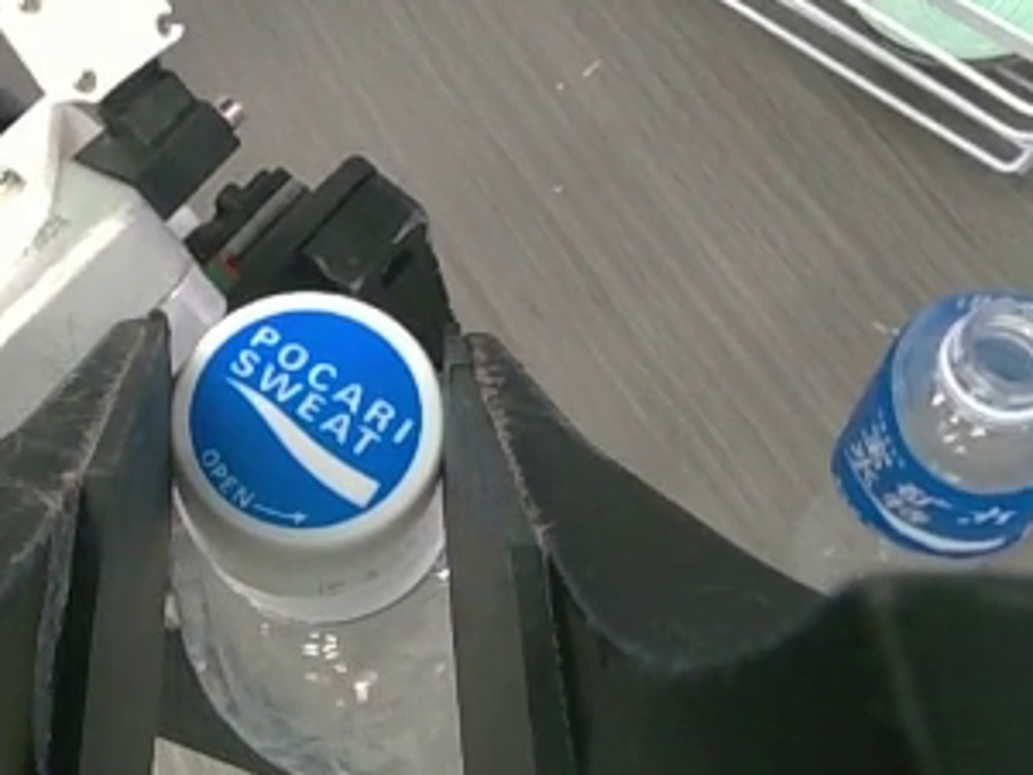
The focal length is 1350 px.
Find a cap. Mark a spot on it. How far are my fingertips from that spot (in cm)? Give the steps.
Where the fingertips would meet: at (315, 359), depth ≈ 14.9 cm
Cap: at (310, 396), depth ≈ 13.5 cm
Ahead = object depth − fingertip depth = 13.5 − 14.9 = -1.4 cm
Right of the fingertips ≈ 0.0 cm
Down from the fingertips ≈ 0.2 cm
Straight-line distance = √(ahead² + right² + down²) = √((-1.4)² + 0.0² + 0.2²) = 1.4 cm
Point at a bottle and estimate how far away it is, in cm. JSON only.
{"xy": [972, 423], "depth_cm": 35.9}
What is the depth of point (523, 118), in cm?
64.3
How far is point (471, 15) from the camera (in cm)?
67.6
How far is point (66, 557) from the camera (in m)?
0.086
